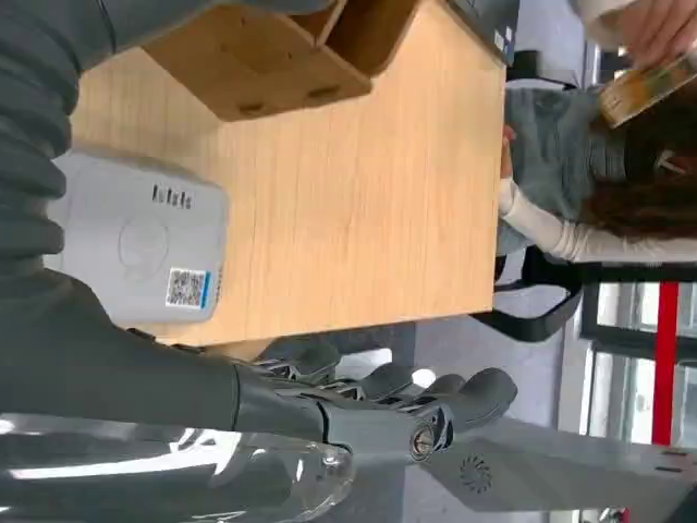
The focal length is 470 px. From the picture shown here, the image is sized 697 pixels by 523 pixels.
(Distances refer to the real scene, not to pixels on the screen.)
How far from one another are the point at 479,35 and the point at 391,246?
29.9cm

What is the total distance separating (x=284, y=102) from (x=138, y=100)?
8.6 cm

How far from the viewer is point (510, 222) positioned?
37.10 inches

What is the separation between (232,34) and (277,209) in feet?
0.480

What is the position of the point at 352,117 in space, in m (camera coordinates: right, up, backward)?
(0.004, 0.128, -0.421)

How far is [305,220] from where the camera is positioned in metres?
0.386

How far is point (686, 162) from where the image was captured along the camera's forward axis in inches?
28.88

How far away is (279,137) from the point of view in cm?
36.3

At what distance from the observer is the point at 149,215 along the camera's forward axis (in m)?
0.264

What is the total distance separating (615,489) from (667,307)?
0.529m

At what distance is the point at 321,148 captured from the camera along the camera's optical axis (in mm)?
395

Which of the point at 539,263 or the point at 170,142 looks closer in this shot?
the point at 170,142

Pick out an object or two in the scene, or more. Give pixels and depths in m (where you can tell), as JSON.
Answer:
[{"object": "card", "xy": [649, 86]}, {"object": "sensor", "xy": [137, 251], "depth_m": 0.260}]

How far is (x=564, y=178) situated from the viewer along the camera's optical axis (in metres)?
0.888

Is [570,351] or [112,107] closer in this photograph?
[112,107]

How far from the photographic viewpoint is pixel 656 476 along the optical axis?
2.861ft

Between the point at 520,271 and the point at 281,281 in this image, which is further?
the point at 520,271

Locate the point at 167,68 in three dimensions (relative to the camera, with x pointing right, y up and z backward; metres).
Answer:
(-0.108, 0.116, -0.292)
